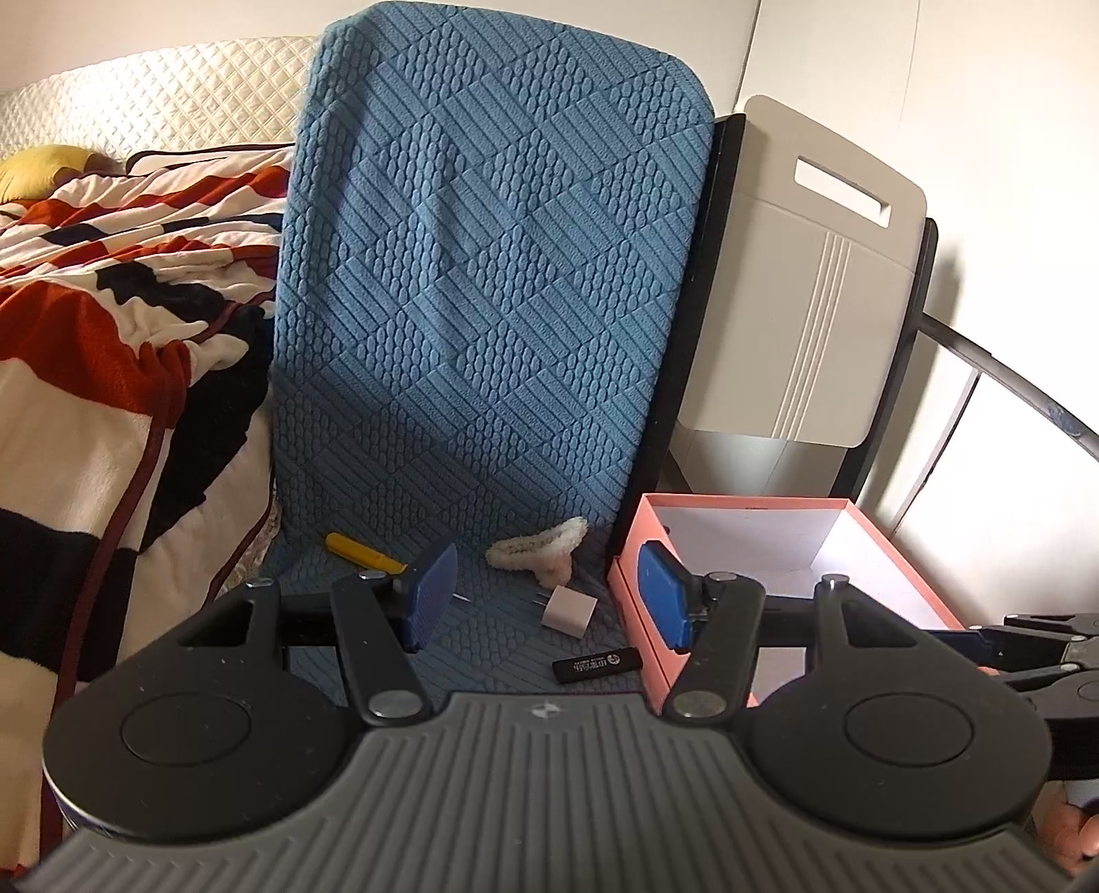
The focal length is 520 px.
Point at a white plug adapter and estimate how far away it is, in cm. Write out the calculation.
Pixel: (569, 608)
Edges: (547, 604), (590, 620)
Span in pixels = sqrt((590 - 547)**2 + (620 - 604)**2) = 46 px
True span ~ 4.3 cm
Depth = focal length * true span / span in pixels = 520 * 4.3 / 46 = 48.6 cm
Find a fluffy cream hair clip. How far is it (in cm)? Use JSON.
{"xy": [540, 547], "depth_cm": 51.4}
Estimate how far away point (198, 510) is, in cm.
31.5
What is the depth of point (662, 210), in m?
0.41
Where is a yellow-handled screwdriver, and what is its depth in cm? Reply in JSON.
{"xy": [361, 551], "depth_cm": 47.6}
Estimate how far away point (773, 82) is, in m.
1.00
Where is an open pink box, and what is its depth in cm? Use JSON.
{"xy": [865, 561], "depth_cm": 53.3}
